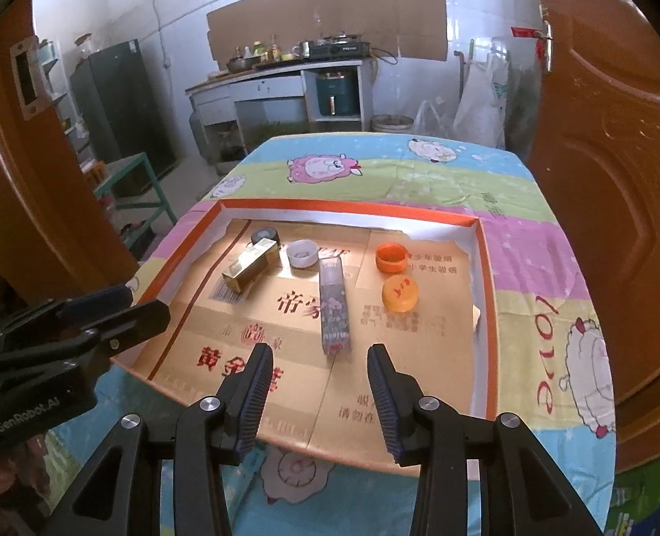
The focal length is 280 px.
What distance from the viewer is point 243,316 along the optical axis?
9.01 inches

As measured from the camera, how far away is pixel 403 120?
1616mm

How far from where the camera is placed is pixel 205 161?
2.270 meters

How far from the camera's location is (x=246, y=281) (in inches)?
9.62

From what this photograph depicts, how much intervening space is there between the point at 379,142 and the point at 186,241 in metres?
0.380

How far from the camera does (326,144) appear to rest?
495mm

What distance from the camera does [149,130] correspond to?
6.490 ft

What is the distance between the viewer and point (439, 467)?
5.0cm

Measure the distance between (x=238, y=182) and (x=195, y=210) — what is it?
3.58 inches

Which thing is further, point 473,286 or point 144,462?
point 473,286

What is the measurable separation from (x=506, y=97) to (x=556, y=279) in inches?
51.62

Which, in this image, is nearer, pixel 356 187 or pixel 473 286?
pixel 473 286

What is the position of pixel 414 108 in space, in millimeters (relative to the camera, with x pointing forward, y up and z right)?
(1640, 1111, 593)

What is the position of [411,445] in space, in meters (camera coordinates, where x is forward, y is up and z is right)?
(0.064, -0.049, 0.023)

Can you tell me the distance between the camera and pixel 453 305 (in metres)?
0.211

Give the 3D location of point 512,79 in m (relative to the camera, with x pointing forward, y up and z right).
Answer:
(0.931, 0.966, 0.932)

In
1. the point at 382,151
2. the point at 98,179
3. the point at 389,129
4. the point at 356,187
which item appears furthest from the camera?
the point at 389,129

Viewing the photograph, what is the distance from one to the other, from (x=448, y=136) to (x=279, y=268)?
1.253 metres

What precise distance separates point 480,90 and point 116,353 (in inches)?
58.35

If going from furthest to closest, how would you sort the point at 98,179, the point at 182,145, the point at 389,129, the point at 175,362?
the point at 182,145, the point at 389,129, the point at 98,179, the point at 175,362

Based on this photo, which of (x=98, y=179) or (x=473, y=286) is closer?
(x=473, y=286)

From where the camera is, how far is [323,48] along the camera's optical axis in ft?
3.790

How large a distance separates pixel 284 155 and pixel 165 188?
6.881ft
